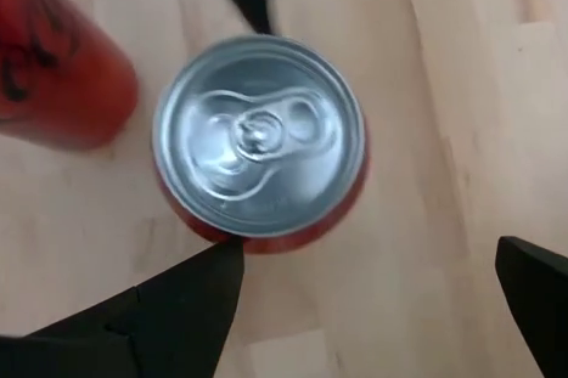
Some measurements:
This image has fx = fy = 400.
claw tip to the red canned beverage seen at (44, 89) distance:
137 mm
left or right from the jaws to the can seen at (260, 136):
left
TCP advance needed to reach the can seen at (260, 136):
8 mm
